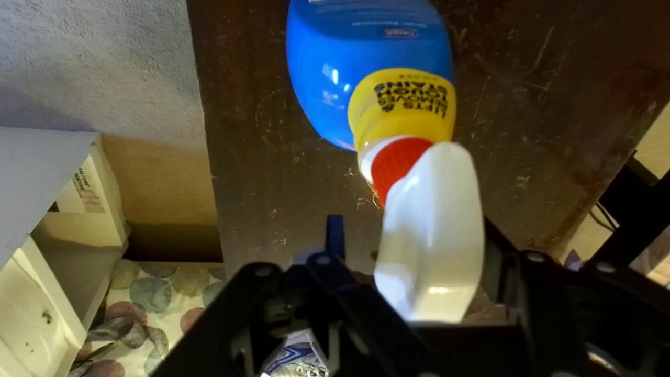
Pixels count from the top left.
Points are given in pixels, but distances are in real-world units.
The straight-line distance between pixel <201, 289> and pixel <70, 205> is 0.496 meters.
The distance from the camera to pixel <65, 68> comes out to 1.068 meters.
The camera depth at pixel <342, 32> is 0.218 meters.
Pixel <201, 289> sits 1.366 meters from the camera.
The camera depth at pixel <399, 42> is 0.209 meters.
